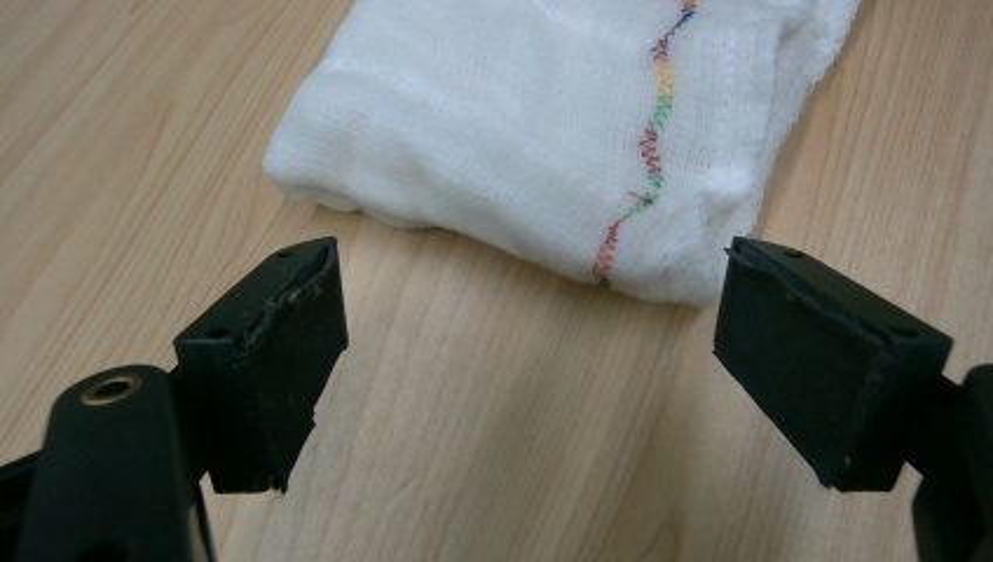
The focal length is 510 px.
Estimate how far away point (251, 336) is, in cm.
7.1
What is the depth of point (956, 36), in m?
0.150
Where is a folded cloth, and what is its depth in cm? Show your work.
Pixel: (551, 129)
Endpoints: (268, 152), (778, 152)
Size in the image = 778 - 268 = 510 px
True size ≈ 15.0 cm
Distance = focal length · true size / size in the image = 510 · 15.0 / 510 = 15.0 cm
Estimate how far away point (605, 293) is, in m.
0.143
